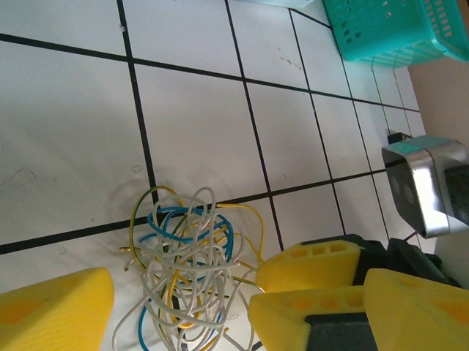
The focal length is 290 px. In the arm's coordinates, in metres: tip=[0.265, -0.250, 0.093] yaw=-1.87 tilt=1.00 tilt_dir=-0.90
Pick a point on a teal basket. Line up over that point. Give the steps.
Teal basket: at (390, 33)
Where the gripper would land: (140, 277)
Error right in the image ≈ 0.232 m
Error up in the image ≈ 0.255 m
Image right, in the arm's axes = (cos(yaw), sin(yaw)) = (cos(-1.87), sin(-1.87)) = (-0.295, -0.956)
Image up, in the arm's axes = (-sin(yaw), cos(yaw)) = (0.956, -0.295)
Move = error right * image right + error up * image up = 0.232 * (-0.295, -0.956) + 0.255 * (0.956, -0.295) = (0.175, -0.297) m
New position = tip + move = (0.265, -0.250) + (0.175, -0.297) = (0.440, -0.547) m
Length of the move = sqrt(0.175^2 + (-0.297)^2) = 0.345 m
Lined up before moving (within 0.02 m)? 0.345 >= 0.02, so no
